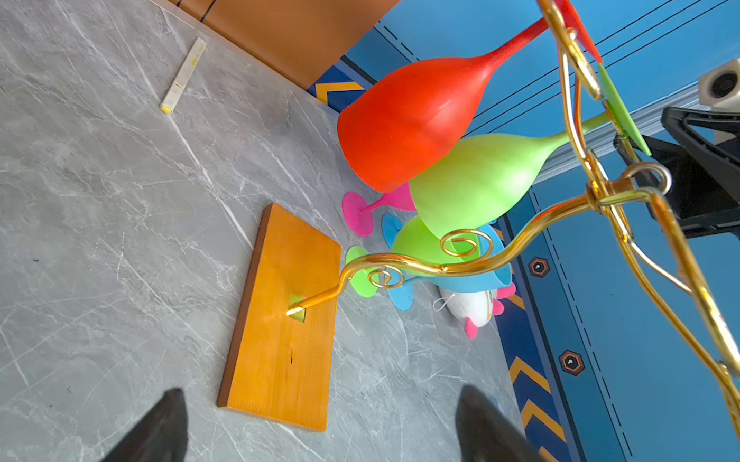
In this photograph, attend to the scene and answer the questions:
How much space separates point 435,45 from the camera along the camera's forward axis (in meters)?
0.59

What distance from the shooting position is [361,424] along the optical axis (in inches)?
17.77

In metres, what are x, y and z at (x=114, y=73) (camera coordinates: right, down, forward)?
(-0.268, -0.155, 0.333)

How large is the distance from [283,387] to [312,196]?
0.25m

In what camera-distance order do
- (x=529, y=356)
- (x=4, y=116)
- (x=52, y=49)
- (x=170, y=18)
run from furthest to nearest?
1. (x=529, y=356)
2. (x=170, y=18)
3. (x=52, y=49)
4. (x=4, y=116)

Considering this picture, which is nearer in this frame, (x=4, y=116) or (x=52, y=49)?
(x=4, y=116)

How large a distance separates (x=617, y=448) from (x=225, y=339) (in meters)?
0.78

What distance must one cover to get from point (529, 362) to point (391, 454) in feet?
1.71

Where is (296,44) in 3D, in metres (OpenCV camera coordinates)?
(-0.119, -0.280, 0.541)

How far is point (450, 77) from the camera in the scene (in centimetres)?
25.4

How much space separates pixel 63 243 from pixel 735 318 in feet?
3.19

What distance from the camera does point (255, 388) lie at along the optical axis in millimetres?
334

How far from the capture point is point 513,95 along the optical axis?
28.68 inches

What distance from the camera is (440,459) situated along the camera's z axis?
0.55 metres

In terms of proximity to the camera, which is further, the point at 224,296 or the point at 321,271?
the point at 321,271

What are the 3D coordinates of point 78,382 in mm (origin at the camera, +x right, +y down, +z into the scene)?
(-216, 104, 245)

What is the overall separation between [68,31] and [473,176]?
0.41m

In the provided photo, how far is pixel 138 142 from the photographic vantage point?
0.33 meters

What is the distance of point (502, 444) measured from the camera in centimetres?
8.0

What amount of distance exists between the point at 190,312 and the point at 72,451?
0.12m

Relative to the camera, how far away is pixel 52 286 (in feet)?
0.81

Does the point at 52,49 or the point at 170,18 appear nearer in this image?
the point at 52,49

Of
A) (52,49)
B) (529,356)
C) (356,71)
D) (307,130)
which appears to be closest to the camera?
(52,49)
